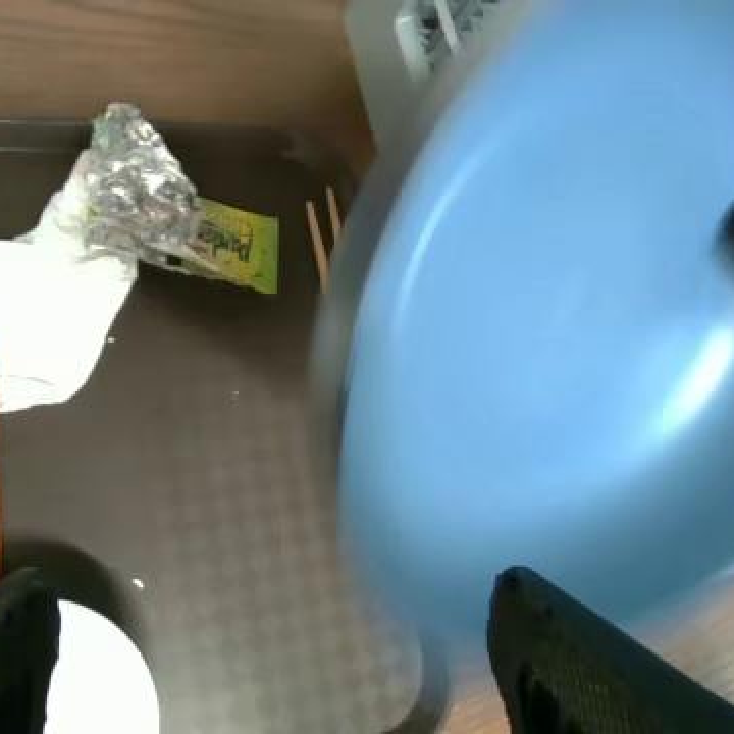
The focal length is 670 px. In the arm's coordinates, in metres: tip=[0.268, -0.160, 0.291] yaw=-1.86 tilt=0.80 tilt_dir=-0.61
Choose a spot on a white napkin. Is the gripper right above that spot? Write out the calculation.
White napkin: pixel (51, 286)
Where the gripper would land: (106, 575)
Error right in the picture ≈ -0.046 m
Error up in the picture ≈ 0.157 m
Picture right, in the arm's axes = (cos(yaw), sin(yaw)) = (cos(-1.86), sin(-1.86)) = (-0.285, -0.958)
Picture up, in the arm's axes = (-sin(yaw), cos(yaw)) = (0.958, -0.285)
Move = error right · picture right + error up · picture up = -0.046 · (-0.285, -0.958) + 0.157 · (0.958, -0.285) = (0.164, -0.001) m
Goal = tip + move = (0.268, -0.160) + (0.164, -0.001) = (0.432, -0.161) m
Length of the move = √(0.164² + (-0.001)²) = 0.164 m
Lined up (within 0.02 m)? 0.164 ≥ 0.02, so no
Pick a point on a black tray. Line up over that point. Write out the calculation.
Black tray: pixel (170, 490)
Where the gripper would land: (106, 575)
Error right in the picture ≈ 0.032 m
Error up in the picture ≈ 0.048 m
Picture right, in the arm's axes = (cos(yaw), sin(yaw)) = (cos(-1.86), sin(-1.86)) = (-0.285, -0.958)
Picture up, in the arm's axes = (-sin(yaw), cos(yaw)) = (0.958, -0.285)
Move = error right · picture right + error up · picture up = 0.032 · (-0.285, -0.958) + 0.048 · (0.958, -0.285) = (0.037, -0.044) m
Goal = tip + move = (0.268, -0.160) + (0.037, -0.044) = (0.305, -0.204) m
Length of the move = √(0.037² + (-0.044)²) = 0.057 m
Lined up before the move (within 0.02 m)? 0.057 ≥ 0.02, so no
